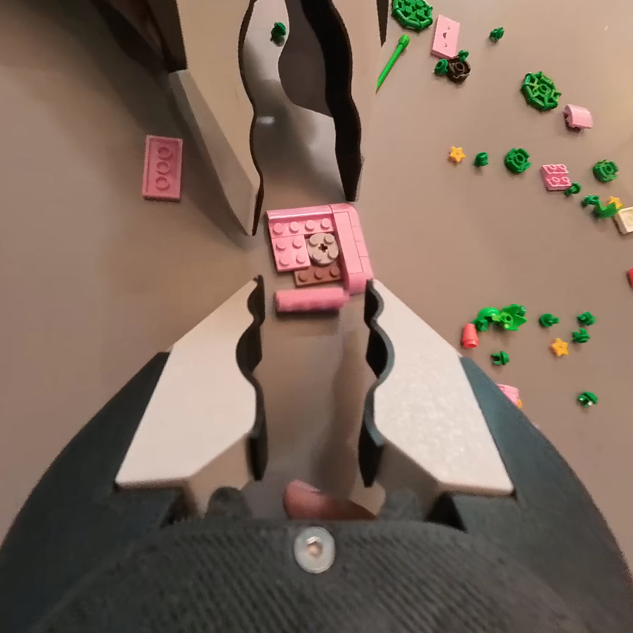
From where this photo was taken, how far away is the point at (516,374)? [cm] 18.5
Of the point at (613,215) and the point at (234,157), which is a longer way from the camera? point at (613,215)
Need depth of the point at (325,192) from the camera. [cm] 18.2
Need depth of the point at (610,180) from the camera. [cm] 23.0
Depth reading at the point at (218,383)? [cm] 8.3
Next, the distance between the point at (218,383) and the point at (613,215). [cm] 27.4
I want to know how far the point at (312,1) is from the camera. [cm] 13.0
